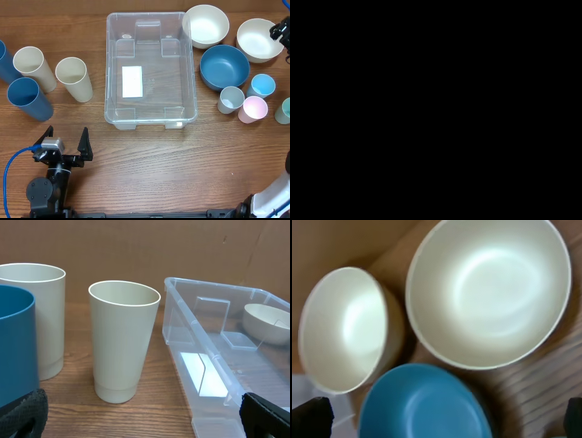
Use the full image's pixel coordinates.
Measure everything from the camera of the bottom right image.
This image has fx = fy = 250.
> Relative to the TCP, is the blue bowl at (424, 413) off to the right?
No
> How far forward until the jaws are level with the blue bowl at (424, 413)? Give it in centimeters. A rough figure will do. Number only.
17
